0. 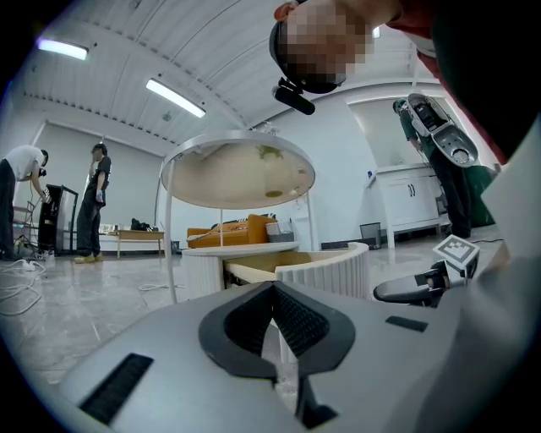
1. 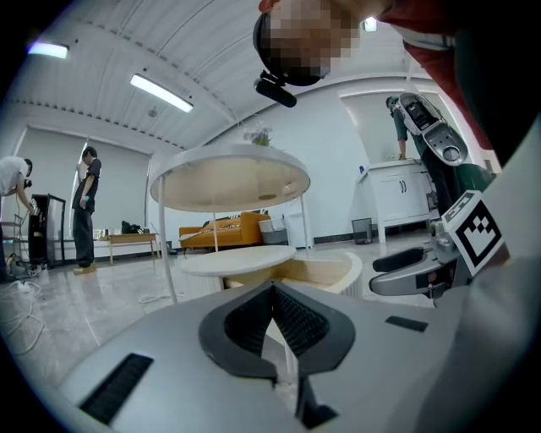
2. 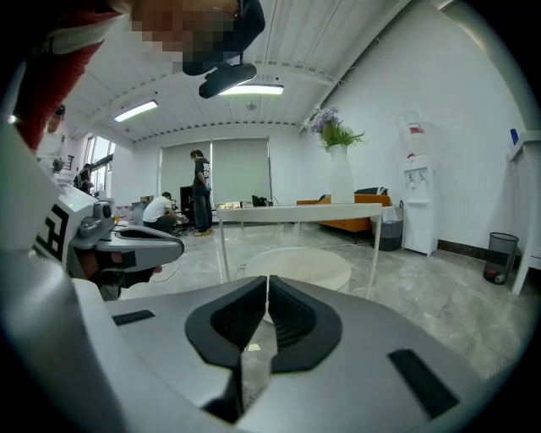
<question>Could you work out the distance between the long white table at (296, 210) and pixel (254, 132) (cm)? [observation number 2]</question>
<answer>393 cm</answer>
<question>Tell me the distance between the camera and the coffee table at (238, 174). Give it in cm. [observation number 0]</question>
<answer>38 cm</answer>
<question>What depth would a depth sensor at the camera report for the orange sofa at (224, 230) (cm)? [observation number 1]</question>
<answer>167 cm</answer>
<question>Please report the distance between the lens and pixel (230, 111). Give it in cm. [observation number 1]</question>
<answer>220 cm</answer>
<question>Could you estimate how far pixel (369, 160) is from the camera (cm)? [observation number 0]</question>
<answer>152 cm</answer>
